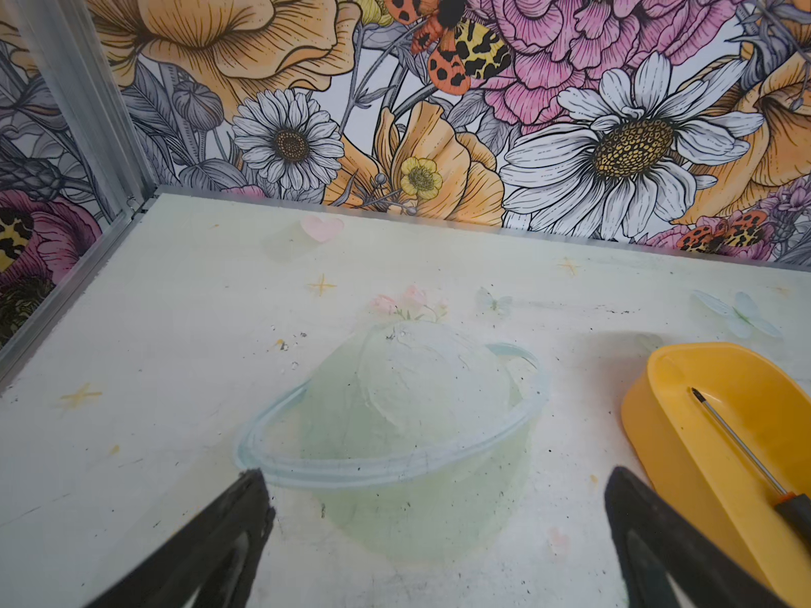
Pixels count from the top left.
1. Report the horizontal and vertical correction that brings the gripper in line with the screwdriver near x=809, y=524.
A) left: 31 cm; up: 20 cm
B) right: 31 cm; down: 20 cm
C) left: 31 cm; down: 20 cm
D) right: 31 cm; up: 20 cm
B)
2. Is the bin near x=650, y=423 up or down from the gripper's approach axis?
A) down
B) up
A)
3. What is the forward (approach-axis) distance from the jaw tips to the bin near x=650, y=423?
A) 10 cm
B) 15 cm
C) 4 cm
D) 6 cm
B)
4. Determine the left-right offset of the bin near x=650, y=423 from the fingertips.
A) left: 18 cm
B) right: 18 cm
B)
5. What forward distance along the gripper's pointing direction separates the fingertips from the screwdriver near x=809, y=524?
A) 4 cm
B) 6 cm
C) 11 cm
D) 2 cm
C)
